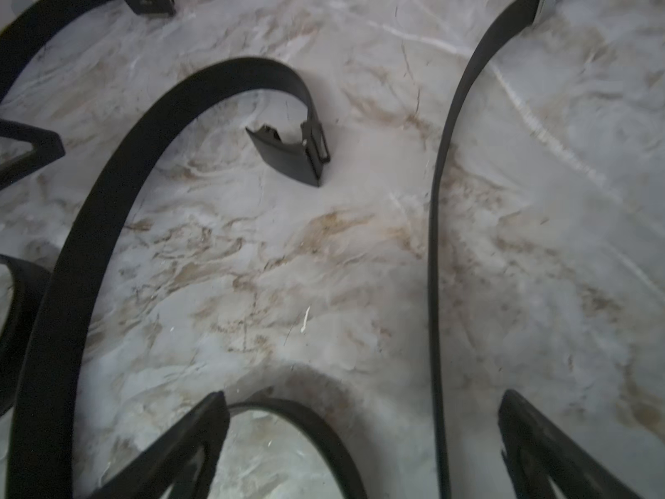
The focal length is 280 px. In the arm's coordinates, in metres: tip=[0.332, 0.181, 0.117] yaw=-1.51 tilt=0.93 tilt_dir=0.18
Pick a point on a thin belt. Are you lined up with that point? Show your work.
Thin belt: at (433, 259)
Spot straight below the gripper: (389, 401)
Error right in the picture ≈ 0.036 m
Error up in the picture ≈ 0.088 m
Picture right, in the arm's axes = (cos(yaw), sin(yaw)) = (cos(-1.51), sin(-1.51)) = (0.061, -0.998)
Picture up, in the arm's axes = (-sin(yaw), cos(yaw)) = (0.998, 0.061)
Move = error right × picture right + error up × picture up = 0.036 × (0.061, -0.998) + 0.088 × (0.998, 0.061) = (0.090, -0.031) m
Goal = tip + move = (0.332, 0.181) + (0.090, -0.031) = (0.422, 0.150) m
Distance to move = √(0.090² + (-0.031)²) = 0.095 m
Lined up (within 0.02 m)? 0.095 ≥ 0.02, so no
